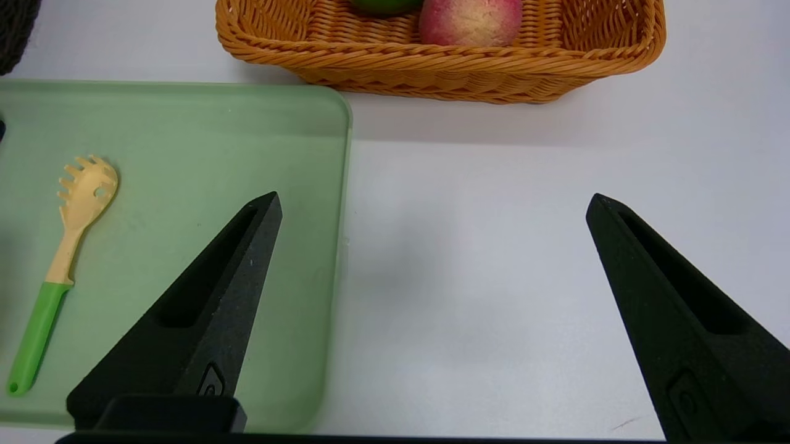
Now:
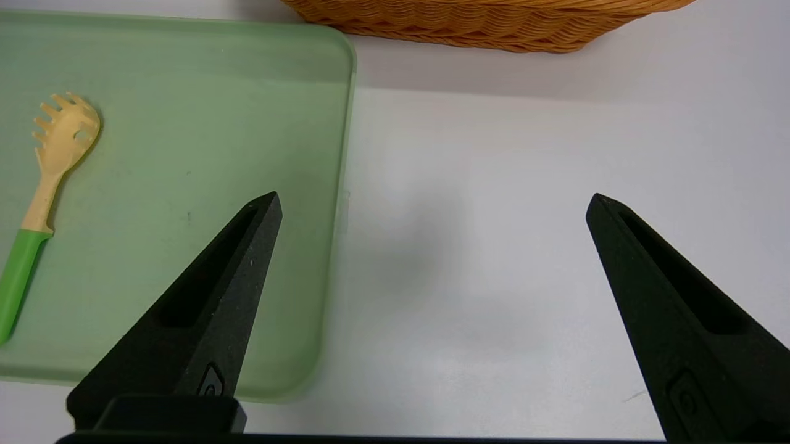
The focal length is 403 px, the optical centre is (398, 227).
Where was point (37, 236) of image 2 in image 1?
[60, 288]
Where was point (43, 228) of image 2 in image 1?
[65, 280]
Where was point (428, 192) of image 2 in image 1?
[421, 235]
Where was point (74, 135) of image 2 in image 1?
[94, 193]
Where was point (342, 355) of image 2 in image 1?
[345, 393]
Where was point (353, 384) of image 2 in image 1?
[357, 420]
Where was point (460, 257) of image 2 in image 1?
[454, 295]
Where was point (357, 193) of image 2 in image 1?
[356, 239]
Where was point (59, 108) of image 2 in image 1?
[81, 168]
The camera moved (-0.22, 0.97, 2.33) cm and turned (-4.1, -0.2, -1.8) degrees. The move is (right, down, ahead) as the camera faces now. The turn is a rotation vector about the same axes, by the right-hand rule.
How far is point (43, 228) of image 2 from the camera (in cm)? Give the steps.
Same point in image 1: (65, 280)
Lens distortion: small
With the camera's turn undone = (65, 280) rotated by (4.1, 0.2, 1.8) degrees = (68, 240)
Shift in x = 68 - 43 = 25 px
Pixels from centre = 68 - 398 = -330 px
Depth = (focal length * move right - pixels from centre * move ahead) / shift = (403 * (-0.22) - (-330) * 2.33) / 25 = (-88.66 - (-768.9)) / 25 = 680.24 / 25 = 27.2 cm
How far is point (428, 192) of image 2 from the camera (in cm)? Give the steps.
Same point in image 1: (421, 235)
Lens distortion: small
With the camera's turn undone = (421, 235) rotated by (4.1, 0.2, 1.8) degrees = (423, 207)
Shift in y = 207 - 192 = 15 px
Pixels from centre = 207 - 227 = -20 px
Depth = (focal length * move down - pixels from centre * move ahead) / shift = (403 * 0.97 - (-20) * 2.33) / 15 = (390.91 - (-46.6)) / 15 = 437.51 / 15 = 29.2 cm
